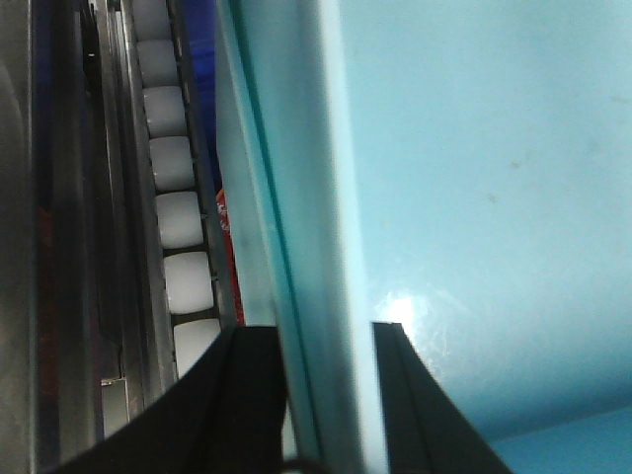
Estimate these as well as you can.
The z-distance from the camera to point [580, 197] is 21cm.
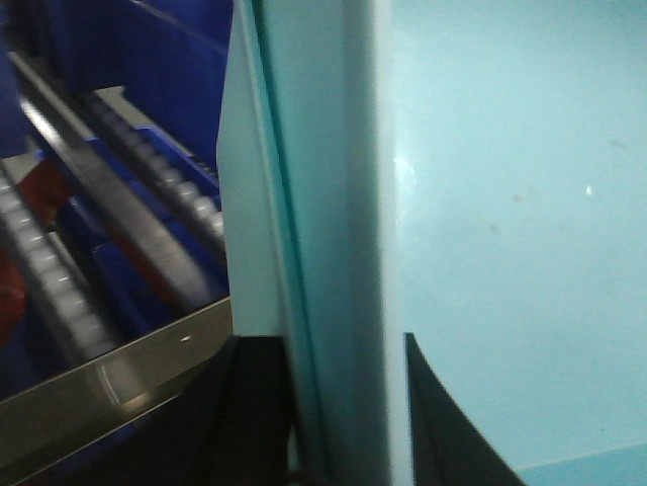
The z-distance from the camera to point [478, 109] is 18cm.
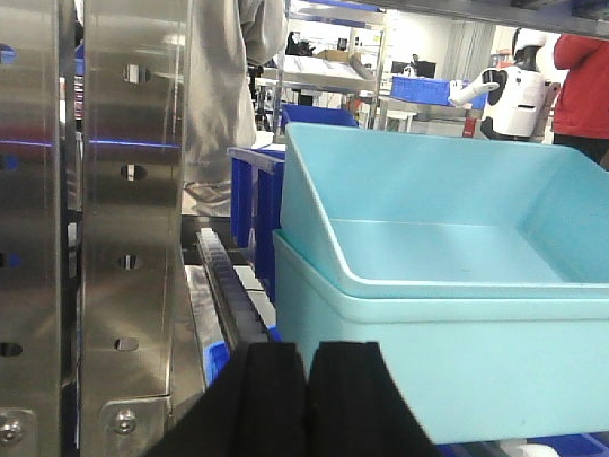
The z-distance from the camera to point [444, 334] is 36cm.
